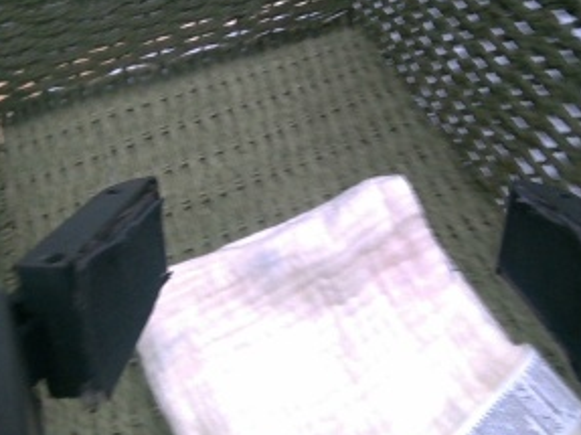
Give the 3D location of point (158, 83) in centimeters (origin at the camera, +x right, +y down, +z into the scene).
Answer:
(-8.7, -8.8, 29.1)

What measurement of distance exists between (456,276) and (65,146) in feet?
0.765

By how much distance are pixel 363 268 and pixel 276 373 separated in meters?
0.058

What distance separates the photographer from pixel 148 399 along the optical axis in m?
0.198

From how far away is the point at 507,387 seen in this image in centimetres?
16.6

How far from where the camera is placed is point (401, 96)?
0.920 feet

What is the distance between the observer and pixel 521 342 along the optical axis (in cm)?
20.4

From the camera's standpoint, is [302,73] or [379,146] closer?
[379,146]

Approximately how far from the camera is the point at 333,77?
0.952 ft

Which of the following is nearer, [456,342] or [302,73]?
[456,342]

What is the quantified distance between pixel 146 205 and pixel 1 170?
0.218 m

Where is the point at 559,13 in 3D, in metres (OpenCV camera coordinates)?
(0.103, -0.078, 0.163)

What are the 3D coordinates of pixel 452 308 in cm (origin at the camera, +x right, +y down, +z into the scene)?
(7.0, 4.0, 18.8)

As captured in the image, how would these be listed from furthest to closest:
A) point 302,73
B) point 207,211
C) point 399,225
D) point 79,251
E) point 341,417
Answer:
point 302,73
point 207,211
point 399,225
point 341,417
point 79,251

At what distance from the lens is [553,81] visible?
0.577ft

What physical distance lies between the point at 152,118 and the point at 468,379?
22.7 centimetres

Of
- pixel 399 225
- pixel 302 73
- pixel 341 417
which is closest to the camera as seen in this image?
pixel 341 417

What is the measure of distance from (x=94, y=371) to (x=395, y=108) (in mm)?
244

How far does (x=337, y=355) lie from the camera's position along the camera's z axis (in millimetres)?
184

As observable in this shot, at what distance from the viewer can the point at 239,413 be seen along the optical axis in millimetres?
170

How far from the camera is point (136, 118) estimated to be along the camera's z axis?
27.7cm

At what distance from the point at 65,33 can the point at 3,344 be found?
24.7cm

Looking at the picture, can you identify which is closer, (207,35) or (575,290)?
(575,290)
